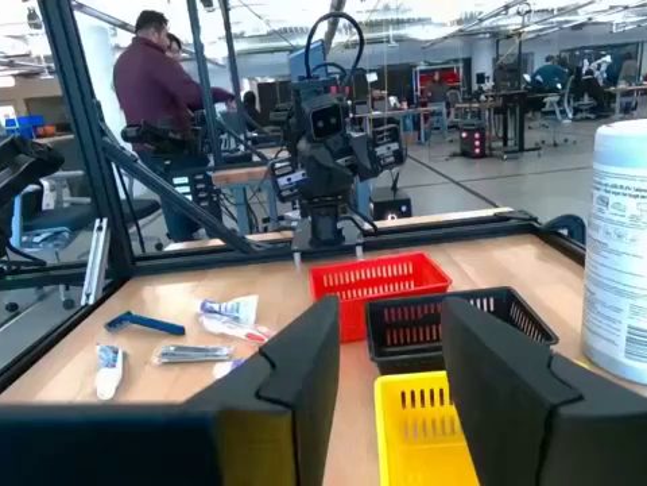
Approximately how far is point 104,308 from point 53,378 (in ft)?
0.61

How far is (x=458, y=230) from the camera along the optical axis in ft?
2.54

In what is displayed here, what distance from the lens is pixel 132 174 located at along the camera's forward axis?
2.400ft

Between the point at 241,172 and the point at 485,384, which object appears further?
the point at 241,172

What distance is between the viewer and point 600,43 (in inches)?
178.00

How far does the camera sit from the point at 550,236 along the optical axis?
0.70 meters

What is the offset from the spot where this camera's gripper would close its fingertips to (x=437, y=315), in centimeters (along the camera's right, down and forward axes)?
(10.2, 5.7, 34.3)

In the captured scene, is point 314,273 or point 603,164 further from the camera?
point 314,273

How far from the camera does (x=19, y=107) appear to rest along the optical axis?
446.5 centimetres

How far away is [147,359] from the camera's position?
0.51m

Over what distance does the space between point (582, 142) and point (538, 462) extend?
6189mm

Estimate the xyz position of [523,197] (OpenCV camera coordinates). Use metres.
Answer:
(1.822, -0.411, 3.846)

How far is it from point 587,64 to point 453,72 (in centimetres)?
147.2

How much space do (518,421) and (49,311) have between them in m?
3.31

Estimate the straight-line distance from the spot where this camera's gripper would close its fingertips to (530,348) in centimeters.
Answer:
3.9

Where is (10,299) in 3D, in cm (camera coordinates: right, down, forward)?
(-214.3, 38.4, 313.3)

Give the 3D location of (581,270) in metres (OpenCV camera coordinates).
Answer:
(0.362, 0.039, 0.587)

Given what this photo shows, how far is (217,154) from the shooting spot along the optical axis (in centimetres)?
219.0

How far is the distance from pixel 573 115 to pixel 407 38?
7.203 feet

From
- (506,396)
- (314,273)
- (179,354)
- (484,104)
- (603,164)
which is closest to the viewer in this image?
(506,396)

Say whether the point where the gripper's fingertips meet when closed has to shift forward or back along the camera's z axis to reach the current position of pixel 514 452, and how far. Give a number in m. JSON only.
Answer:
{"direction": "back", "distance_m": 0.040}

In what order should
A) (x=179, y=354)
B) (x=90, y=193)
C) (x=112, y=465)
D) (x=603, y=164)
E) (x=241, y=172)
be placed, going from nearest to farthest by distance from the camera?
(x=112, y=465), (x=603, y=164), (x=179, y=354), (x=90, y=193), (x=241, y=172)

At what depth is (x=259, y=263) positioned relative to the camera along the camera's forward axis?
0.78 meters

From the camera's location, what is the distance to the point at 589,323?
0.39 m

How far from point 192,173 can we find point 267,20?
274.6 cm

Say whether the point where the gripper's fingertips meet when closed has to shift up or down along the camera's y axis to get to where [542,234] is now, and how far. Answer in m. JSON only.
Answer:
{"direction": "up", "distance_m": 0.033}

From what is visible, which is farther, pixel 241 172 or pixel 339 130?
pixel 241 172
